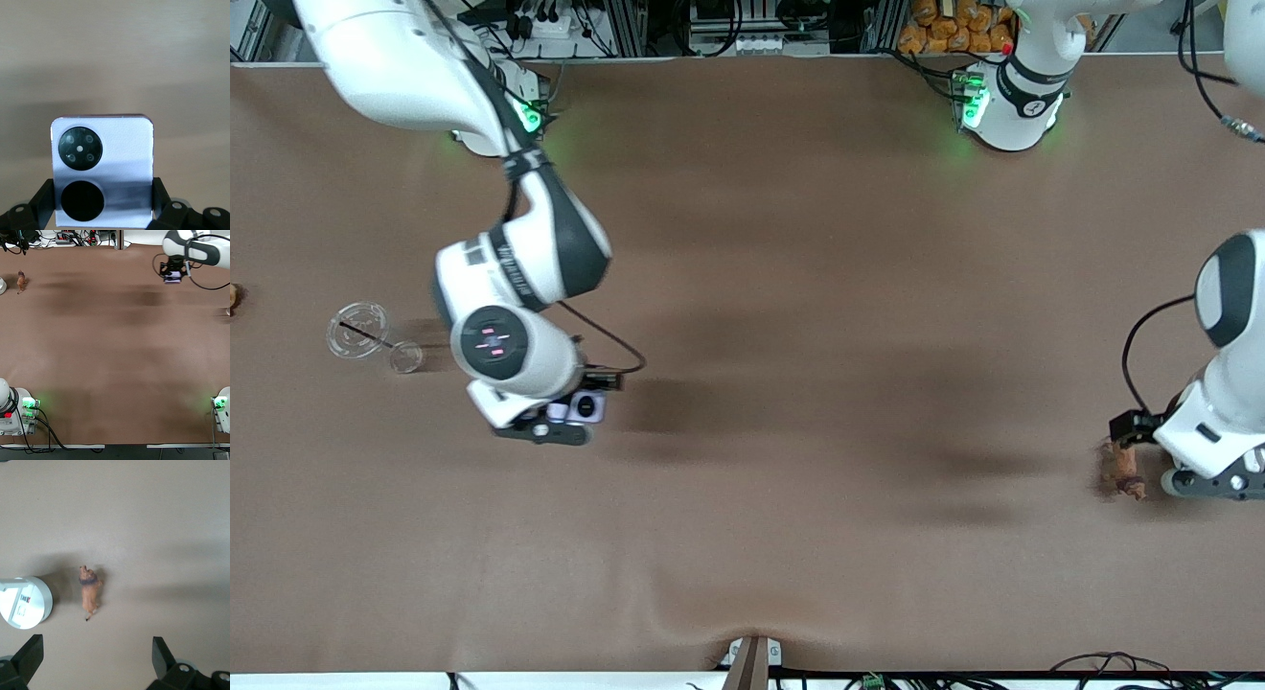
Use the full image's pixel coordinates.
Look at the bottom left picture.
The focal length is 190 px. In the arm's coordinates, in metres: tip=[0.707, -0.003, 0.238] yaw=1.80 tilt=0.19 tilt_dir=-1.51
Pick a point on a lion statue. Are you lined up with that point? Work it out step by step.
Lion statue: at (88, 592)
Where the gripper would land: (126, 599)
Error right in the image ~ -0.065 m
Error up in the image ~ 0.022 m
Image right, in the arm's axes = (cos(yaw), sin(yaw)) = (cos(1.80), sin(1.80)) = (-0.227, 0.974)
Image up, in the arm's axes = (-sin(yaw), cos(yaw)) = (-0.974, -0.227)
Move = error right * image right + error up * image up = -0.065 * (-0.227, 0.974) + 0.022 * (-0.974, -0.227) = (-0.007, -0.068) m
Goal = tip + move = (0.707, -0.003) + (-0.007, -0.068) = (0.700, -0.071) m
Distance to move = sqrt((-0.007)**2 + (-0.068)**2) = 0.068 m
Lined up (within 0.02 m)? 0.068 >= 0.02, so no
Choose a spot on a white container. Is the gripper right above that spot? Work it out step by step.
White container: at (24, 602)
Where the gripper would land: (126, 599)
Error right in the image ~ -0.228 m
Error up in the image ~ -0.006 m
Image right, in the arm's axes = (cos(yaw), sin(yaw)) = (cos(1.80), sin(1.80)) = (-0.227, 0.974)
Image up, in the arm's axes = (-sin(yaw), cos(yaw)) = (-0.974, -0.227)
Move = error right * image right + error up * image up = -0.228 * (-0.227, 0.974) + (-0.006) * (-0.974, -0.227) = (0.058, -0.221) m
Goal = tip + move = (0.707, -0.003) + (0.058, -0.221) = (0.765, -0.224) m
Distance to move = sqrt(0.058**2 + (-0.221)**2) = 0.228 m
Lined up (within 0.02 m)? 0.228 >= 0.02, so no
